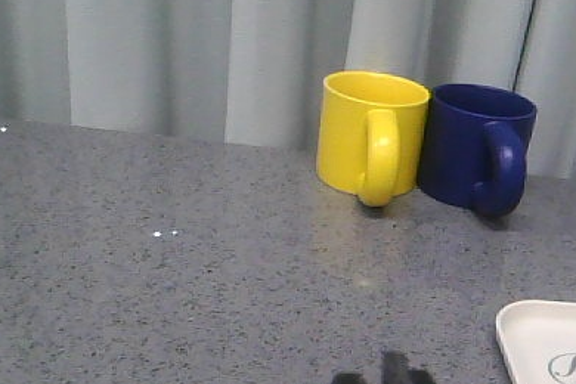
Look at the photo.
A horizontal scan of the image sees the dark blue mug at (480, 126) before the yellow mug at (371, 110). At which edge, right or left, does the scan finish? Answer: Left.
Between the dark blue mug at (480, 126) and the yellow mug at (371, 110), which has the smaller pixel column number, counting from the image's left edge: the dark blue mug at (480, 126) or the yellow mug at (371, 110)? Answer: The yellow mug.
